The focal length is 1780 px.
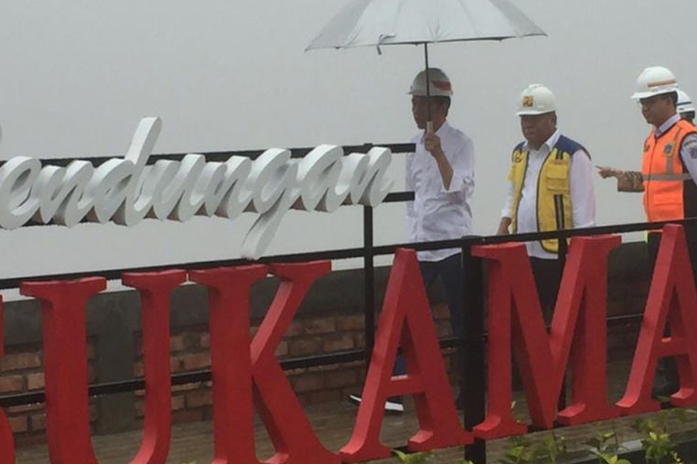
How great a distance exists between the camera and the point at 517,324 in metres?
6.66

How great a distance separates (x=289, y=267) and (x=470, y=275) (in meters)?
0.86

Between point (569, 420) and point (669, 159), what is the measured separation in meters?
2.25

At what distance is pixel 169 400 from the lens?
5.89m

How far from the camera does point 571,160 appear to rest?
8.54 metres

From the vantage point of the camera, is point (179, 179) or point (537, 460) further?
point (537, 460)

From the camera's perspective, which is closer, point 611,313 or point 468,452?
point 468,452

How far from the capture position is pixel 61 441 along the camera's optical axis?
5.58m

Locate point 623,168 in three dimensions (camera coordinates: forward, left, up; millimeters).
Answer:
(10091, -1564, 364)

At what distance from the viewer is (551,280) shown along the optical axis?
8.78 m

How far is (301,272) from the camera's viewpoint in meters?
6.15

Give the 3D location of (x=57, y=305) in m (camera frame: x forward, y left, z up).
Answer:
(5.55, 0.91, -0.23)

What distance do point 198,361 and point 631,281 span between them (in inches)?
114

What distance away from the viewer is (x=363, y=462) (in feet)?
21.3

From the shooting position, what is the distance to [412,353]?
21.1 ft

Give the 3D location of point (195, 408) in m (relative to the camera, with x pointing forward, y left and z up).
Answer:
(8.63, 0.74, -0.86)

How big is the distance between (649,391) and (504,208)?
2559mm

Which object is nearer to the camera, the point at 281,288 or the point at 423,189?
the point at 281,288

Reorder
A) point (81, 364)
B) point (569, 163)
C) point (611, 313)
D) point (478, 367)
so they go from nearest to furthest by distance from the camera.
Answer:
1. point (81, 364)
2. point (478, 367)
3. point (569, 163)
4. point (611, 313)

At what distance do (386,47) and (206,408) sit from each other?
2.02 meters

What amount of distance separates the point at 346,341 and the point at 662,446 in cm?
236

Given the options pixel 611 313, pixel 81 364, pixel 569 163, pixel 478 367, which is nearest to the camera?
pixel 81 364

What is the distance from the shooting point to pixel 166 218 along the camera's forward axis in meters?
5.84
